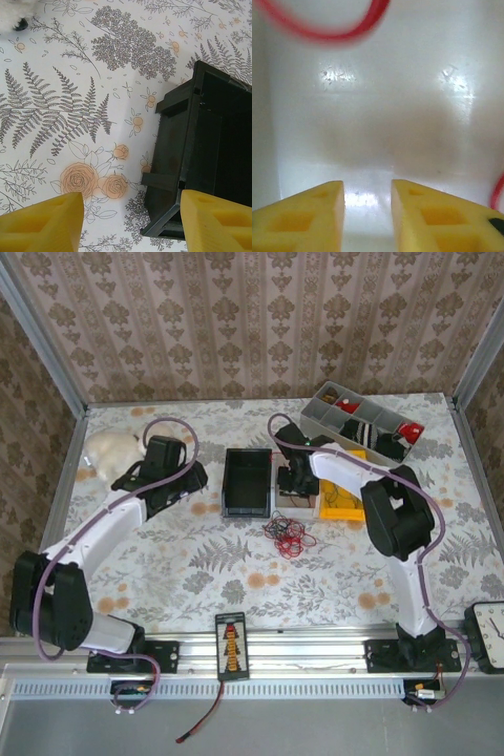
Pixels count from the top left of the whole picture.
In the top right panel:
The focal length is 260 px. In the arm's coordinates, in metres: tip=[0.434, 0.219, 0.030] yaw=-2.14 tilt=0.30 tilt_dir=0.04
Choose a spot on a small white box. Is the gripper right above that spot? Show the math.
Small white box: at (363, 108)
Going straight down, the gripper lands at: (372, 176)
Error right in the image ≈ -0.003 m
Error up in the image ≈ 0.029 m
Image right, in the arm's axes = (cos(yaw), sin(yaw)) = (cos(-2.14), sin(-2.14)) = (-0.539, -0.842)
Image up, in the arm's axes = (-sin(yaw), cos(yaw)) = (0.842, -0.539)
Move = error right × image right + error up × image up = -0.003 × (-0.539, -0.842) + 0.029 × (0.842, -0.539) = (0.026, -0.013) m
Goal = tip + move = (0.434, 0.219) + (0.026, -0.013) = (0.460, 0.206) m
Distance to move = √(0.026² + (-0.013)²) = 0.029 m
Lined up (within 0.02 m)? 0.029 ≥ 0.02, so no
